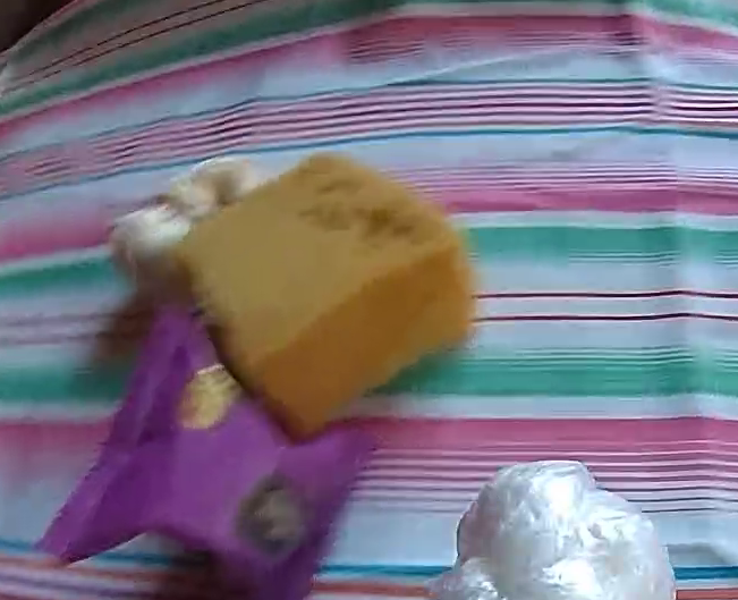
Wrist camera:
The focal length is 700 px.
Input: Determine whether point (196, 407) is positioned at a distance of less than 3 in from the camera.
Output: no
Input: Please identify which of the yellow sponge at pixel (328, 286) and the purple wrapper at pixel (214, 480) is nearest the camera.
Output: purple wrapper
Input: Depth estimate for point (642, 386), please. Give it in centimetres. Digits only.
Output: 15.9
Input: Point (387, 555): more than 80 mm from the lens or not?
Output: yes
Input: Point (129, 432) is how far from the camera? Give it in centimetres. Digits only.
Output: 13.6
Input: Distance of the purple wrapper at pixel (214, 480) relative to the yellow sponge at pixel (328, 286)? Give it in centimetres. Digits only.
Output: 5.0
